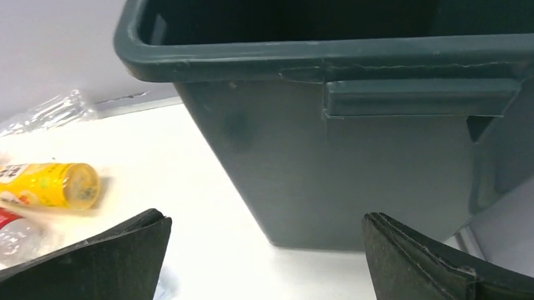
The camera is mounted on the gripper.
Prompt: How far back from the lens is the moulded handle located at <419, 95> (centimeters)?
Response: 13.7 cm

